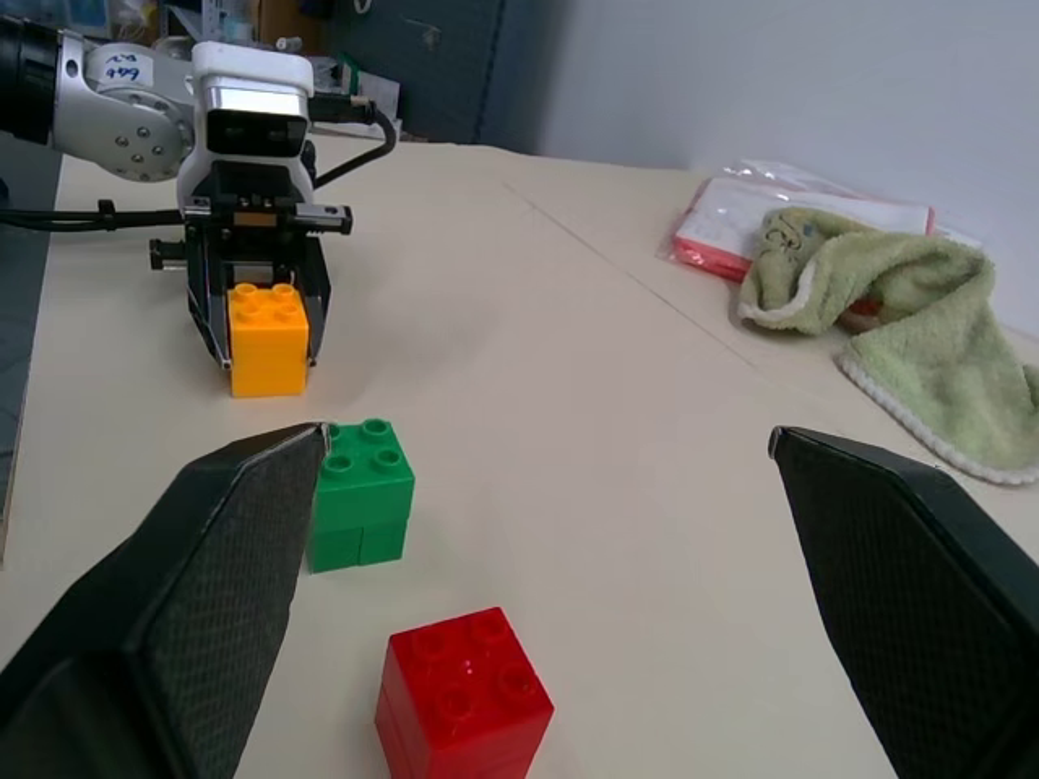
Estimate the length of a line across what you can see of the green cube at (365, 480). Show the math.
True size ≈ 4.9 cm
Edges: (355, 564), (374, 419)
Size in the image = √((374 − 355)² + (564 − 419)²) = 146 px
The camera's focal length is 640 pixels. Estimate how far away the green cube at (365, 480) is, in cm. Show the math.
Depth = focal length × true size / size in the image = 640 × 4.9 / 146 = 21.5 cm
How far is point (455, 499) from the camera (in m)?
0.253
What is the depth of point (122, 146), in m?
0.320
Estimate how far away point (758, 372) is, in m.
0.418
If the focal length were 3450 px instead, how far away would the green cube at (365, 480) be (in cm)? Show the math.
Depth = focal length × true size / size in the image = 3450 × 4.9 / 146 = 115.8 cm
